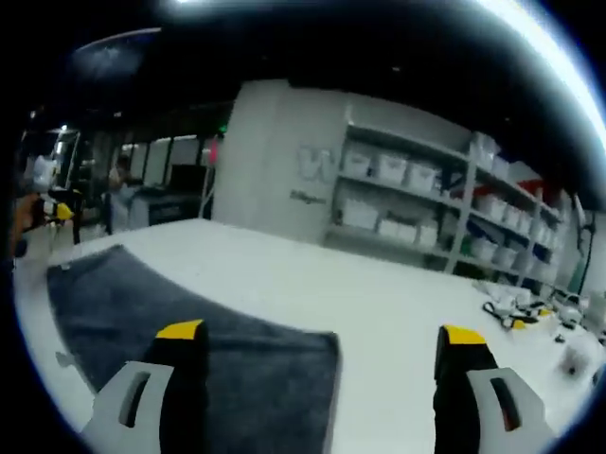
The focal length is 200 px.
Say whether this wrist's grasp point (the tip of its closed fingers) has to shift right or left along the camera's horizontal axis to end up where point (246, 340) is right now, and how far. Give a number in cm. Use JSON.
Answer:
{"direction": "left", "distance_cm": 12.6}

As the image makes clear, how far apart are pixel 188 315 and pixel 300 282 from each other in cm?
32.9

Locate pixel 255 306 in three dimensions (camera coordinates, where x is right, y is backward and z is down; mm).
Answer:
(-127, -397, 153)

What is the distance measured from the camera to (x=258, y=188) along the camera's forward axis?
3.050 m

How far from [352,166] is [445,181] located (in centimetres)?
146.0

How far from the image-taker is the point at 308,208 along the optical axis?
3022 mm

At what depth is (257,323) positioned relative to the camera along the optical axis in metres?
0.345

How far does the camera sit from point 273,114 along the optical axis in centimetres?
277.6

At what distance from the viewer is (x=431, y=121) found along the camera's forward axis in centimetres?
244.6

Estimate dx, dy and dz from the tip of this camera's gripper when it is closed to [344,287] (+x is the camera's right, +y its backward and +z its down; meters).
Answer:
(0.077, -0.454, 0.099)

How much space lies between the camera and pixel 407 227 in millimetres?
2243

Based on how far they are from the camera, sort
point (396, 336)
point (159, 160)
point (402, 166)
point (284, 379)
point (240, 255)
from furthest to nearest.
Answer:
point (159, 160) → point (402, 166) → point (240, 255) → point (396, 336) → point (284, 379)

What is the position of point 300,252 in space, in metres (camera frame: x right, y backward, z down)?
(-0.058, -0.845, 0.070)

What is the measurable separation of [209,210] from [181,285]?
3.178 metres

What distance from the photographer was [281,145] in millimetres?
2879

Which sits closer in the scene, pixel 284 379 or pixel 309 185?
pixel 284 379

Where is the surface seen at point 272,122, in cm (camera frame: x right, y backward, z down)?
(-67.8, -280.8, -181.7)

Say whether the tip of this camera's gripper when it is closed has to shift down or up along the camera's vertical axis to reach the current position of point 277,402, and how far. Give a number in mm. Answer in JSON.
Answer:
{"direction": "down", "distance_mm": 156}

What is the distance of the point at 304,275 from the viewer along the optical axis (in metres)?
0.617

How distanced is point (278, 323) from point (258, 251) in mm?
440

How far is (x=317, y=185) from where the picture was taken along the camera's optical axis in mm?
2942

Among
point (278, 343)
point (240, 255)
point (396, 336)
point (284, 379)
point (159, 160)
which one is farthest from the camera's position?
point (159, 160)

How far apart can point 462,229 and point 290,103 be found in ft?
10.111

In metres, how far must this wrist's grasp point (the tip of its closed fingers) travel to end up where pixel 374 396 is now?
0.210

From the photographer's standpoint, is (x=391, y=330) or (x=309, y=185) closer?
(x=391, y=330)

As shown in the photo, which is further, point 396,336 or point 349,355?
point 396,336

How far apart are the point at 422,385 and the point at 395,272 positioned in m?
0.601
